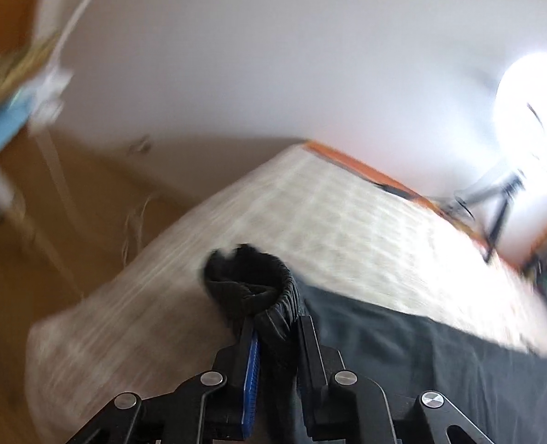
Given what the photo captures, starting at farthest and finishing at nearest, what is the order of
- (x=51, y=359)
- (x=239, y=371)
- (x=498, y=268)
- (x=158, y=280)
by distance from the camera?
1. (x=498, y=268)
2. (x=158, y=280)
3. (x=51, y=359)
4. (x=239, y=371)

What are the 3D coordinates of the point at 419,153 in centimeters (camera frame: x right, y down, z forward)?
(31.1, -15.4, 54.2)

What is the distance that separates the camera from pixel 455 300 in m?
0.311

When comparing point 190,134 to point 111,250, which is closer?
point 111,250

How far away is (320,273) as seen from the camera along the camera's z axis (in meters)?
0.272

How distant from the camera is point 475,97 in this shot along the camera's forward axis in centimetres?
43.4

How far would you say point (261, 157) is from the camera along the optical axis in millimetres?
695

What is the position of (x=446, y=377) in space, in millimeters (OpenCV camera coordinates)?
(156, 135, 190)

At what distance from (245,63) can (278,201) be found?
17.01 inches

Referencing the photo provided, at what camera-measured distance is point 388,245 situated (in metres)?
0.354

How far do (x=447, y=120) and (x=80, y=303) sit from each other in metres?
0.657

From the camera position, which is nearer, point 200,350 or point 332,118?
point 200,350

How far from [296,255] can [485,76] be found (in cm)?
54.6

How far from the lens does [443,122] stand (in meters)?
0.491

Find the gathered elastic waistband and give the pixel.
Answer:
[256, 286]

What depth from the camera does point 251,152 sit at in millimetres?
700

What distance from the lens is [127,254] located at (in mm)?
629

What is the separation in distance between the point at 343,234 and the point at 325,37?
443 mm
